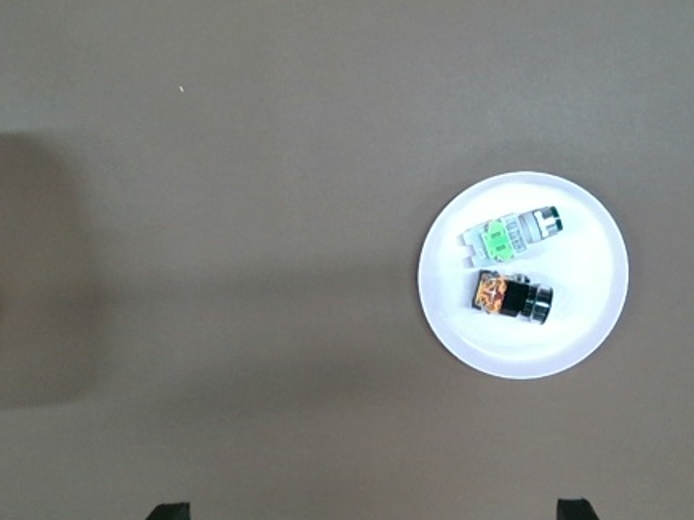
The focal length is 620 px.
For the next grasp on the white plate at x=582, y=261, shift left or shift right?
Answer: That's right.
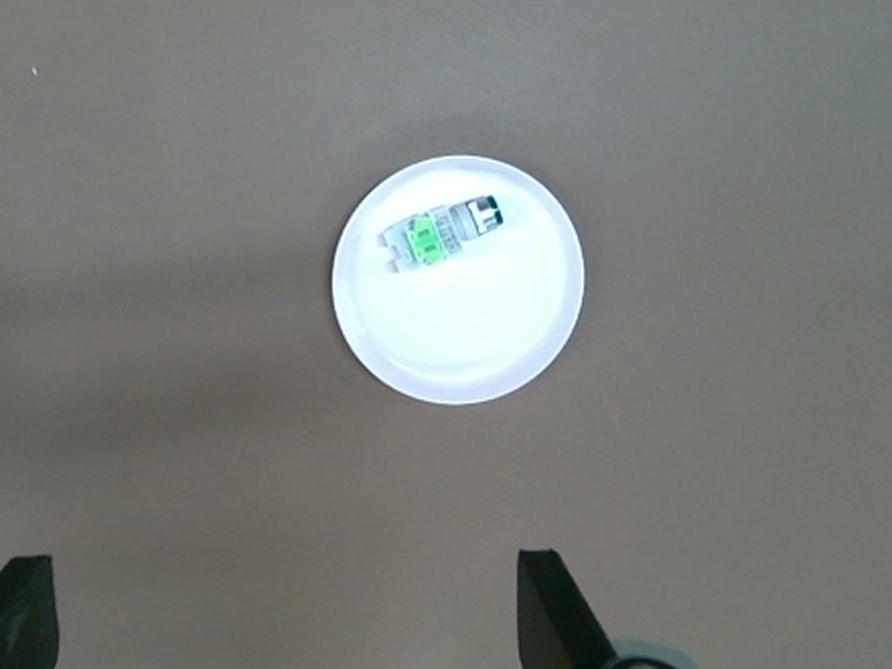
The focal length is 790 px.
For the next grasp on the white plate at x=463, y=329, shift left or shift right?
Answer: That's right.
